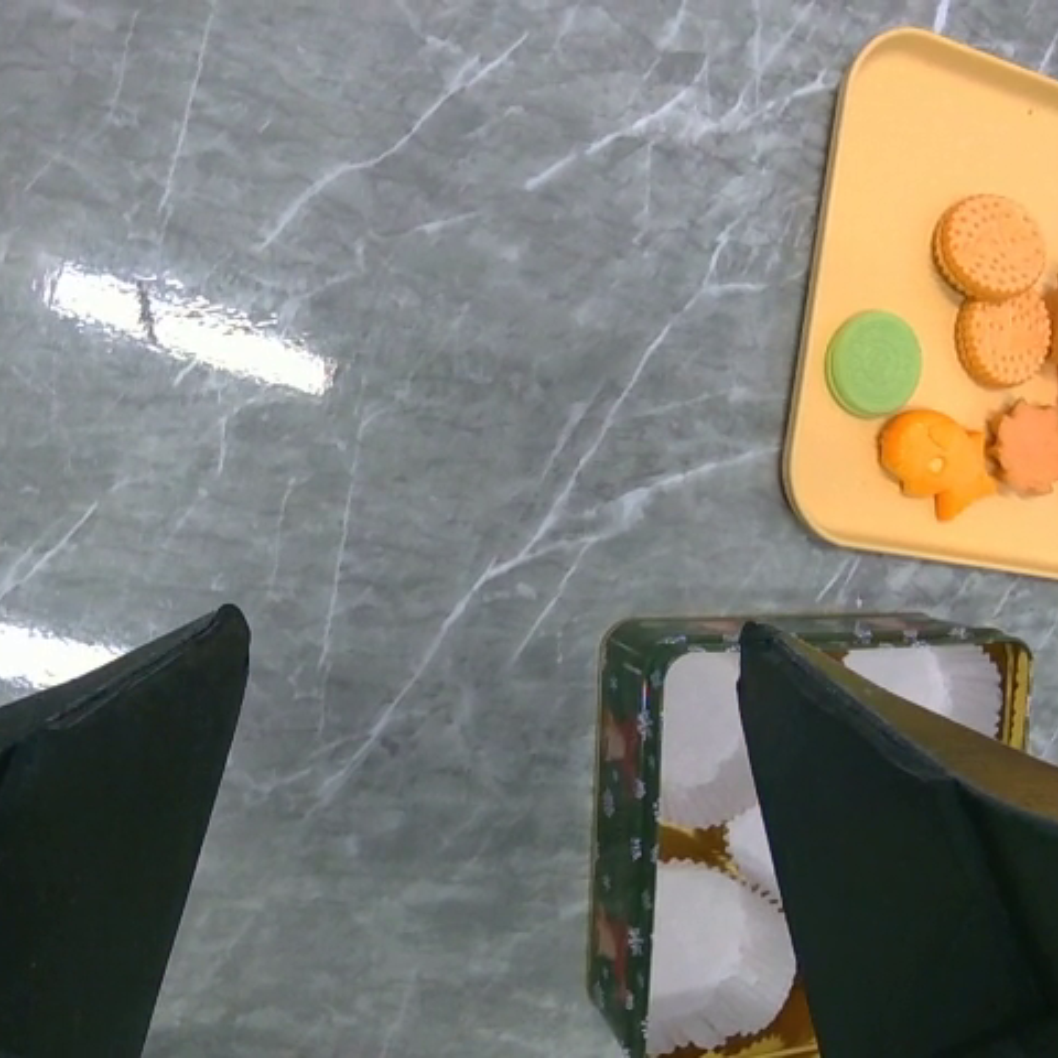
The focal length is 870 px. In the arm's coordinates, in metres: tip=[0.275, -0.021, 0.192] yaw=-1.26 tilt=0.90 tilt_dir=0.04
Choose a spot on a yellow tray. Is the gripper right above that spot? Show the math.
Yellow tray: pixel (940, 122)
Going straight down, the gripper lands at: (357, 566)
Error right in the picture ≈ 0.256 m
Error up in the picture ≈ 0.197 m
Picture right, in the arm's axes = (cos(yaw), sin(yaw)) = (cos(-1.26), sin(-1.26)) = (0.306, -0.952)
Picture up, in the arm's axes = (-sin(yaw), cos(yaw)) = (0.952, 0.306)
Move = error right × picture right + error up × picture up = 0.256 × (0.306, -0.952) + 0.197 × (0.952, 0.306) = (0.266, -0.183) m
New position = tip + move = (0.275, -0.021) + (0.266, -0.183) = (0.541, -0.204) m
Length of the move = √(0.266² + (-0.183)²) = 0.323 m
Lined up (within 0.02 m)? 0.323 ≥ 0.02, so no
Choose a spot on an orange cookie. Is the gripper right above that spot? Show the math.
Orange cookie: pixel (990, 247)
Going straight down, the gripper lands at: (357, 566)
Error right in the picture ≈ 0.269 m
Error up in the picture ≈ 0.138 m
Picture right, in the arm's axes = (cos(yaw), sin(yaw)) = (cos(-1.26), sin(-1.26)) = (0.306, -0.952)
Picture up, in the arm's axes = (-sin(yaw), cos(yaw)) = (0.952, 0.306)
Move = error right × picture right + error up × picture up = 0.269 × (0.306, -0.952) + 0.138 × (0.952, 0.306) = (0.214, -0.214) m
New position = tip + move = (0.275, -0.021) + (0.214, -0.214) = (0.489, -0.235) m
Length of the move = √(0.214² + (-0.214)²) = 0.303 m
Lined up (within 0.02 m)? 0.303 ≥ 0.02, so no
